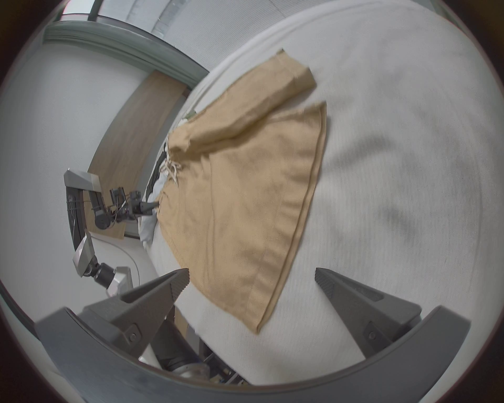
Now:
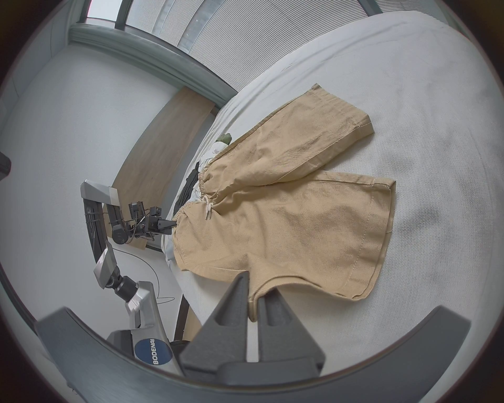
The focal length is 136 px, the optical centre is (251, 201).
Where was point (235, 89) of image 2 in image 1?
[207, 69]
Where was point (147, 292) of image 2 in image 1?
[124, 276]
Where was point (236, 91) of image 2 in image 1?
[208, 71]
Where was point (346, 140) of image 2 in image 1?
[283, 91]
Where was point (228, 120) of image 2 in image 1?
[196, 99]
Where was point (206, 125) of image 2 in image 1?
[177, 107]
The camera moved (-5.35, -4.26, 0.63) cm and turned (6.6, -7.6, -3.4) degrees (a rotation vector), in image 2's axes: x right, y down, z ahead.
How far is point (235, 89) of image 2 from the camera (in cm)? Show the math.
In image 1: (207, 69)
Lens distortion: too large to triangulate
Depth by eye ≈ 111.7 cm
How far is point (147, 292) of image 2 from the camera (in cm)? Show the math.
In image 1: (124, 276)
Lens distortion: too large to triangulate
Depth by eye ≈ 33.9 cm
